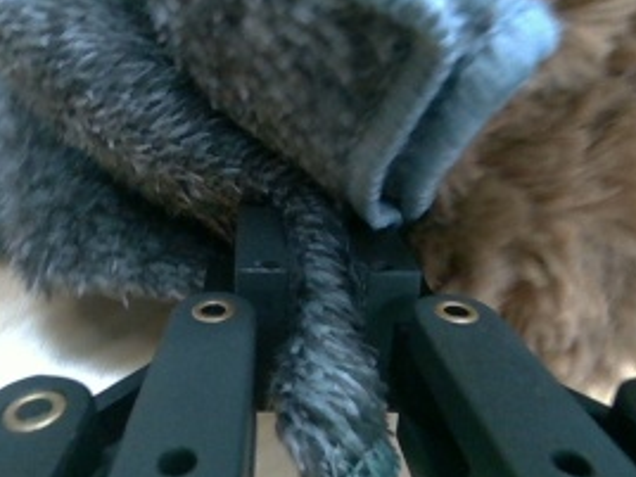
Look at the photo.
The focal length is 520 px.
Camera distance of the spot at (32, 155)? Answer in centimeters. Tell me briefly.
The spot at (32, 155) sits 10.6 cm from the camera.
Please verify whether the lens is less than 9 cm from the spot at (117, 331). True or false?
false
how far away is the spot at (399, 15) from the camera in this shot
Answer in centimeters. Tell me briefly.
Looking through the camera, the spot at (399, 15) is about 7.0 cm away.
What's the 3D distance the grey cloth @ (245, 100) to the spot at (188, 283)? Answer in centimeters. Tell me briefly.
Going straight from the grey cloth @ (245, 100) to the spot at (188, 283) covers 4.1 cm.
